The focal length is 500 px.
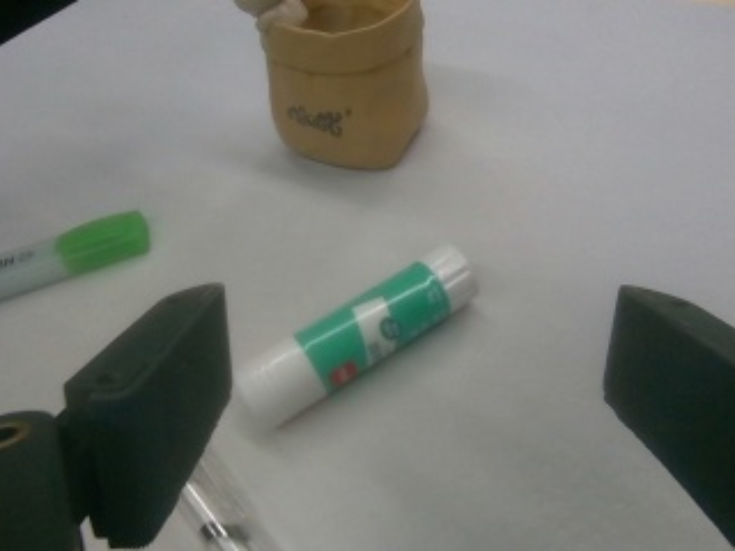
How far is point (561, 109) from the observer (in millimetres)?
279

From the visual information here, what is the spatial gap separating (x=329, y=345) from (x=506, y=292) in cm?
8.0

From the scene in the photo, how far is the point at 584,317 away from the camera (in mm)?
196

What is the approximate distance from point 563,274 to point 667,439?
0.136 metres

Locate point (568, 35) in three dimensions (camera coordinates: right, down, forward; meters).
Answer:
(0.132, -0.158, 0.325)

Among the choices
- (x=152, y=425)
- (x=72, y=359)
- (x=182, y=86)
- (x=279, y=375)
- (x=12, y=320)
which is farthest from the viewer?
(x=182, y=86)

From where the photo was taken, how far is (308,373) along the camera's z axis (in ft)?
0.576

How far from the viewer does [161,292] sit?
238 millimetres

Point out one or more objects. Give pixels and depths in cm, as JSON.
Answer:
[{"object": "glue stick", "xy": [364, 334], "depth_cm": 18.0}, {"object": "pen", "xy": [205, 506], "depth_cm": 17.3}]

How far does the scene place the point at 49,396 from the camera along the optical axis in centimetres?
21.1

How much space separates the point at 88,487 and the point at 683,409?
0.284 feet

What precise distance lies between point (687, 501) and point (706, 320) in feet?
0.344

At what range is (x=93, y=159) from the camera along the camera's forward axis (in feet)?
1.037

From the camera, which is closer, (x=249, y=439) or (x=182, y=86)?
(x=249, y=439)

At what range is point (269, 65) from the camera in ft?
0.810

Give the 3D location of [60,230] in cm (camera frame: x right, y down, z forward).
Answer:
(-17.0, -2.5, 27.8)

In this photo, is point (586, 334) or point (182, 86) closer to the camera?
point (586, 334)

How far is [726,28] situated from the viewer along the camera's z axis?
0.996 feet
